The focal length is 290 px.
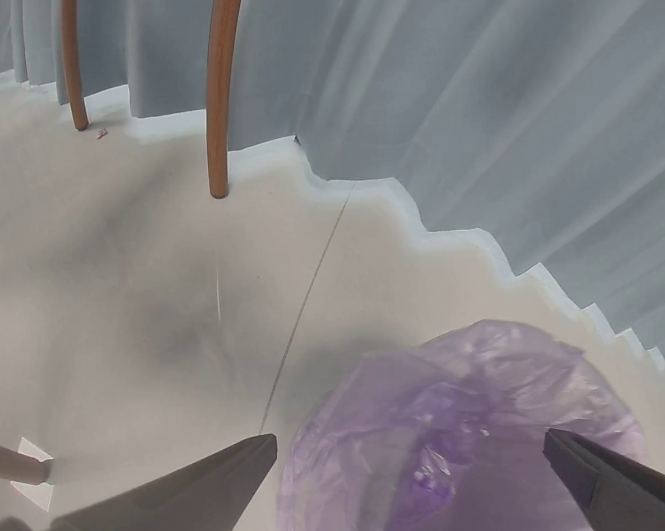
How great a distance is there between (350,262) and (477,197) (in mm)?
236

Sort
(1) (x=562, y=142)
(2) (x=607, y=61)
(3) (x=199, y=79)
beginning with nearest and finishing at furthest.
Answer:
1. (2) (x=607, y=61)
2. (1) (x=562, y=142)
3. (3) (x=199, y=79)

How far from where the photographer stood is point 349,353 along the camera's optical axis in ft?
1.196

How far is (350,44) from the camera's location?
34.6 cm

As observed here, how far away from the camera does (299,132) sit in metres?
0.523

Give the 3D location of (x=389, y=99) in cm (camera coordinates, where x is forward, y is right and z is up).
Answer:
(38.1, 7.0, 23.7)

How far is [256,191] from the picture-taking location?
0.478 metres

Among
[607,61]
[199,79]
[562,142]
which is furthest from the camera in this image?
[199,79]

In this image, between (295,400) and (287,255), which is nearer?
(295,400)

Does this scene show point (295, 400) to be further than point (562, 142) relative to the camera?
No

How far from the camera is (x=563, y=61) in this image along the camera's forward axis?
235 mm

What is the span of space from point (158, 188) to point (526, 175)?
60.9cm

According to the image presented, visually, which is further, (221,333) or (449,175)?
(449,175)

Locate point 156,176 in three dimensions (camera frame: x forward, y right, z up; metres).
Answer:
(0.440, -0.285, 0.143)

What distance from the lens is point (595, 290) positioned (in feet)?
1.552

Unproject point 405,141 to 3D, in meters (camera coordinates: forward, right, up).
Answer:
(0.473, 0.117, 0.216)

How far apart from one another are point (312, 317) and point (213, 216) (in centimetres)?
21.0

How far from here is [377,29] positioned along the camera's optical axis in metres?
0.300

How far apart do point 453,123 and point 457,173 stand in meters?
0.083

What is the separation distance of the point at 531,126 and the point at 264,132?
0.412 m

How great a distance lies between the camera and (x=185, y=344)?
32.0cm

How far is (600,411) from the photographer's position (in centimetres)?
13.0

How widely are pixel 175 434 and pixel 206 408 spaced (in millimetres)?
43
